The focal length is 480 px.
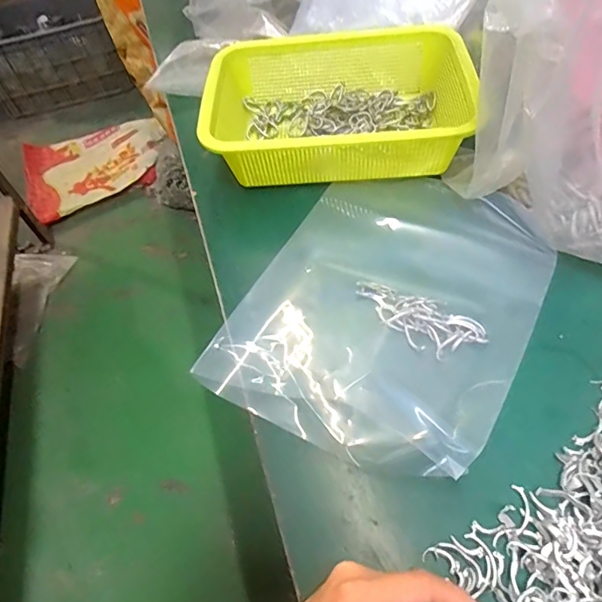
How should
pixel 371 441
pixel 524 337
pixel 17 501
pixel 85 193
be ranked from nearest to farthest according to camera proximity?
pixel 371 441 < pixel 524 337 < pixel 17 501 < pixel 85 193

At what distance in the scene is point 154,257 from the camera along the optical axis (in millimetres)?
1390

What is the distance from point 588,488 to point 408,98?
430 mm

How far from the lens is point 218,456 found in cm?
107.8

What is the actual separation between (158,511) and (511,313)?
2.998 ft

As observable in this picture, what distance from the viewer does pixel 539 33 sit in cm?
28.3

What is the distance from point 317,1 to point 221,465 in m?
0.893

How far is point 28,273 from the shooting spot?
1447 millimetres

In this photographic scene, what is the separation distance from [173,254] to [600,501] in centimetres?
123.8

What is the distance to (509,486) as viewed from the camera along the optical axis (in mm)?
319

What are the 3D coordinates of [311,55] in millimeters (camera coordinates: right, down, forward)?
(12, -275, 541)

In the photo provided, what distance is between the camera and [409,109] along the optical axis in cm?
54.1

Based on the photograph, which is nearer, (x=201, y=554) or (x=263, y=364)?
(x=263, y=364)

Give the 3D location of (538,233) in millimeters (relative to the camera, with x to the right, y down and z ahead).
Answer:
(215, -62, 438)

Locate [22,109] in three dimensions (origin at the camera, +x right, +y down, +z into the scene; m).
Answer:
(-1.081, -0.743, 1.875)

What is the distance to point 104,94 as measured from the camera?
1.832 meters

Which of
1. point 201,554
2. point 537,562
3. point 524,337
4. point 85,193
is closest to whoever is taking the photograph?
point 537,562

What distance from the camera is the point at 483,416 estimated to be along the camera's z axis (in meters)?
0.327

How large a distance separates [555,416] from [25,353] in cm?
131.6

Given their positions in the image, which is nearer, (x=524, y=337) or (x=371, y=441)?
(x=371, y=441)

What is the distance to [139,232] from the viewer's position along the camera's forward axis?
148.5 cm

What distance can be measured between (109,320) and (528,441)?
46.23 inches

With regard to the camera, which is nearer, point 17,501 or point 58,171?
point 17,501
